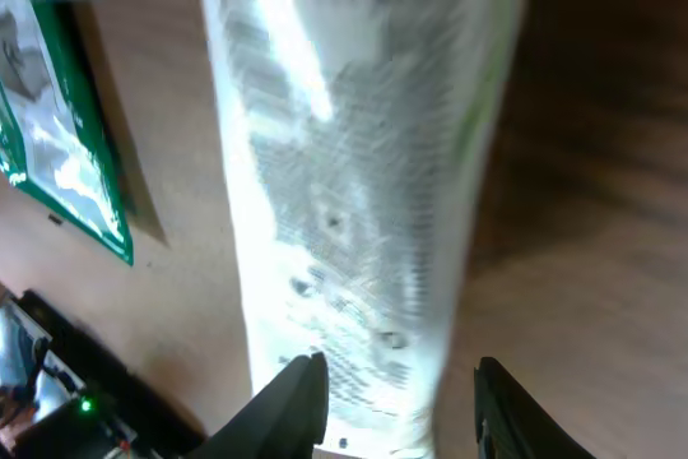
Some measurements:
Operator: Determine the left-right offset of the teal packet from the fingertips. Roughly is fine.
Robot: Left 16 centimeters
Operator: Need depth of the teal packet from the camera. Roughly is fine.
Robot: 19 centimeters
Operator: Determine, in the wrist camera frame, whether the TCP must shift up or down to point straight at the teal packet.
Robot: Up
